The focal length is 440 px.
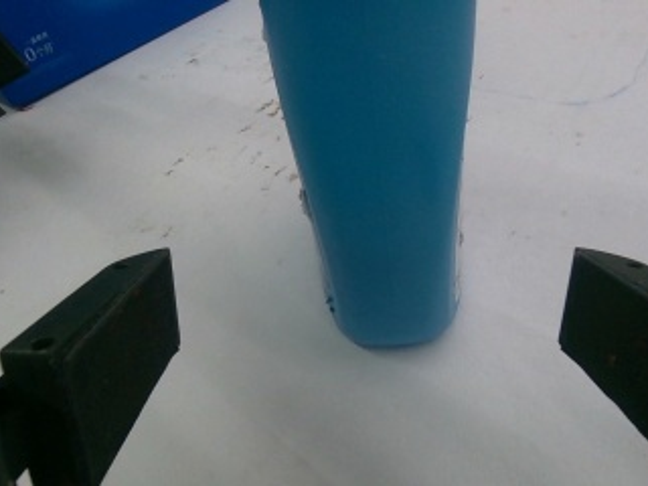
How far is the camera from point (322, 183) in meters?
0.106

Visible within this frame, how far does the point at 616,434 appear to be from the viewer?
0.402 ft

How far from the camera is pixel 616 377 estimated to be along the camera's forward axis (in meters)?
0.080

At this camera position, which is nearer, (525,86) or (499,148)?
(499,148)

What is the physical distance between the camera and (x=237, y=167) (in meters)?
0.243

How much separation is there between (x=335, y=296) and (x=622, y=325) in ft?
0.264

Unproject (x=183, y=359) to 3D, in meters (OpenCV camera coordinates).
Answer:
(-0.052, 0.043, 0.165)

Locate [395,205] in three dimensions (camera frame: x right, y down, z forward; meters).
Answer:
(0.017, -0.009, 0.106)

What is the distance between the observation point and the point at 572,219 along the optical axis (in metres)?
0.178

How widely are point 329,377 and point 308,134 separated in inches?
3.43

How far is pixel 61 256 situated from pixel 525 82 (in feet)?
0.879

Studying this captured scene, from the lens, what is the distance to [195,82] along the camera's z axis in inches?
13.00

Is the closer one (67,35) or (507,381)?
(507,381)

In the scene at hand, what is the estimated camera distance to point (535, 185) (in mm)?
195

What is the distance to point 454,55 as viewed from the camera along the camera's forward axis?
87 millimetres

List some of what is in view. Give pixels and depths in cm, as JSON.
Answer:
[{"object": "bottle", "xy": [377, 173], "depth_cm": 10.0}, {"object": "box", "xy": [84, 35], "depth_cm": 36.3}]

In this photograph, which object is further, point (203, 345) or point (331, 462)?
point (203, 345)

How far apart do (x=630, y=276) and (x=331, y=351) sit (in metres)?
0.100
